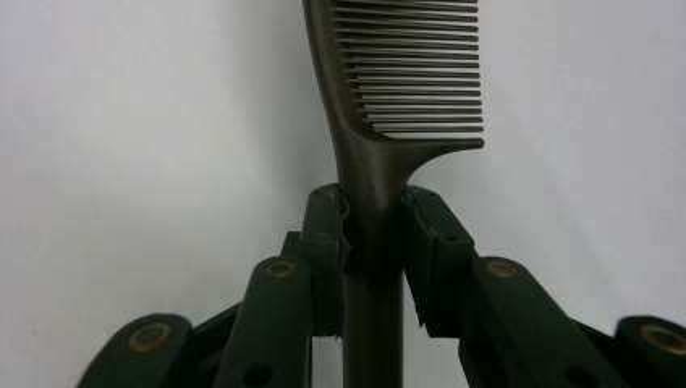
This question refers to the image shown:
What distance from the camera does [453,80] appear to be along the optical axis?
9.7 centimetres

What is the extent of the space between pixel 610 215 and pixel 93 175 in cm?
22.2

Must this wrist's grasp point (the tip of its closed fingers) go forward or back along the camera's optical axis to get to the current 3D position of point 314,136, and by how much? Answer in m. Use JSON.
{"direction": "forward", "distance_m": 0.024}

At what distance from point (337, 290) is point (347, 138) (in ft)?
0.128

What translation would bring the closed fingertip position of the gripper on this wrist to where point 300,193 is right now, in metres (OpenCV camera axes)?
(-0.025, -0.007, 0.023)

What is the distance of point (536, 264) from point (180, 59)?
0.561ft

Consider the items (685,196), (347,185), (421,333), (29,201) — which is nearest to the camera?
(347,185)

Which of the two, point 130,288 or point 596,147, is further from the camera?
point 596,147

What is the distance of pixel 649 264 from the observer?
6.90 inches

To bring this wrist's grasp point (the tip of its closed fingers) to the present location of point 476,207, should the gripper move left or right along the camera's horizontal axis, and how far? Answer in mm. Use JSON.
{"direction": "right", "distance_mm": 49}

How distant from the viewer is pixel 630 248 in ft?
0.565

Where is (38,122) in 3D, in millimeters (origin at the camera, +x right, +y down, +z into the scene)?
(-101, -24, 116)

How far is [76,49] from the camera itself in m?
0.118

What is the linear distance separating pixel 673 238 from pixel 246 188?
21.1 centimetres

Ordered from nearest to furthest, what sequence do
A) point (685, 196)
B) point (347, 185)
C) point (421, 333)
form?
point (347, 185) < point (421, 333) < point (685, 196)

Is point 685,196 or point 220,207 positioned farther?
point 685,196

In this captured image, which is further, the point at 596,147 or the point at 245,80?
the point at 596,147

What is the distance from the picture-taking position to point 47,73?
11.6cm

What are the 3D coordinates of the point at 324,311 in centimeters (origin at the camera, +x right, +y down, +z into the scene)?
(-0.4, 2.5, 7.4)

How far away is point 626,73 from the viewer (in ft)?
0.554

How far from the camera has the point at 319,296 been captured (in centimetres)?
7.4

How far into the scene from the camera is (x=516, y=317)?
0.056 meters

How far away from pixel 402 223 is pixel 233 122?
7.5cm

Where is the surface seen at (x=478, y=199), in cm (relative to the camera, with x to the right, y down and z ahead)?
(5.9, 0.3, 15.3)

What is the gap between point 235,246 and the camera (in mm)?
131

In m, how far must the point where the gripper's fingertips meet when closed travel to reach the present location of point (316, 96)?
0.054

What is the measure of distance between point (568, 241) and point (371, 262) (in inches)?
4.79
